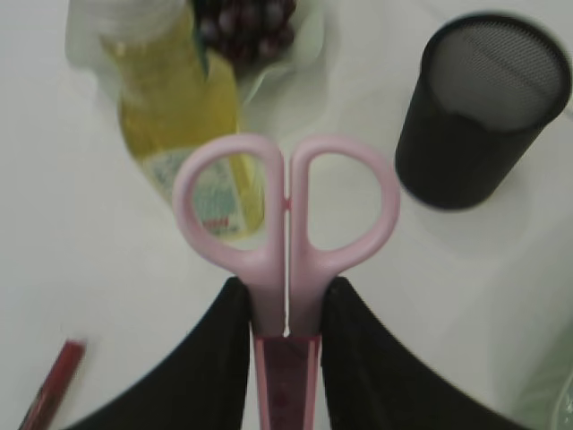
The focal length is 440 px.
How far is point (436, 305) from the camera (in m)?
0.31
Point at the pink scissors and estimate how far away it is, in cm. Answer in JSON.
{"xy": [285, 358], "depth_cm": 11.8}
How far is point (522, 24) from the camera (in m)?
0.25
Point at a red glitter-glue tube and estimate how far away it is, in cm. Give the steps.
Pixel: (45, 407)
Edge pixels: (43, 382), (64, 393)
Apparent size = √((64 − 43)² + (393 − 382)²) = 24 px
Real size ≈ 1.6 cm
Depth = focal length × real size / apparent size = 440 × 1.6 / 24 = 29.3 cm
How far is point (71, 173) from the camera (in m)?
0.39
